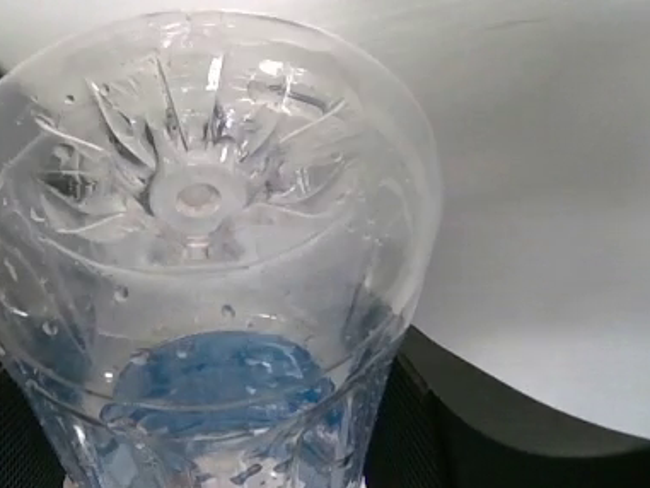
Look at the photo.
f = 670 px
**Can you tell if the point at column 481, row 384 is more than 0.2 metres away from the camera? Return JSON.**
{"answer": false}

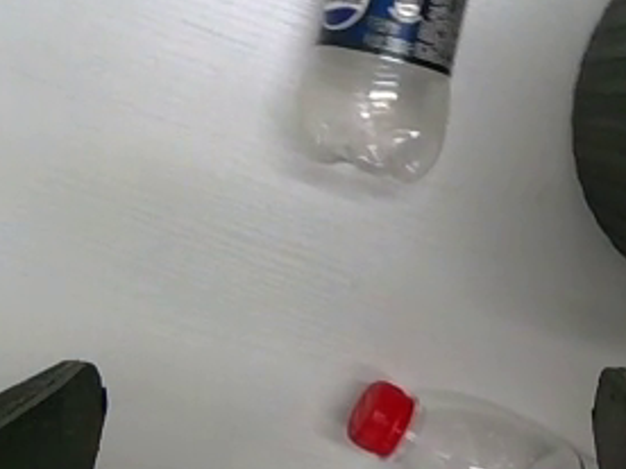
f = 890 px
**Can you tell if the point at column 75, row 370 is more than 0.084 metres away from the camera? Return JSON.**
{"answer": true}

